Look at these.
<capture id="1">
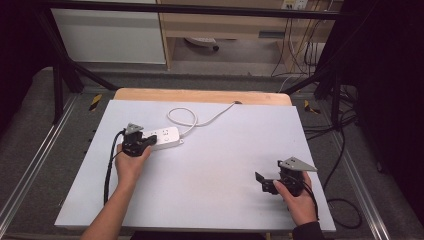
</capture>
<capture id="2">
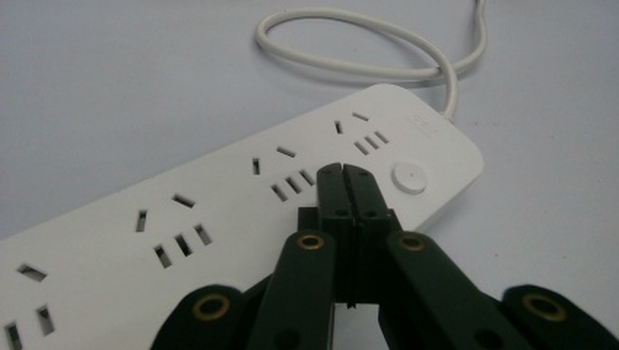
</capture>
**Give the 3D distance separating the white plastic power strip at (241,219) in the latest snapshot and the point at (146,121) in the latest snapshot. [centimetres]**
About 9.3 centimeters

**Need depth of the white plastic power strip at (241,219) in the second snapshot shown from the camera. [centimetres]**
About 10.4 centimeters

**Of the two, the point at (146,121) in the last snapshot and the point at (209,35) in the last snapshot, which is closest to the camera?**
The point at (146,121) in the last snapshot

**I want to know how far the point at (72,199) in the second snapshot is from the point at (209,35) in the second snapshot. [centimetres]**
About 13.9 centimeters

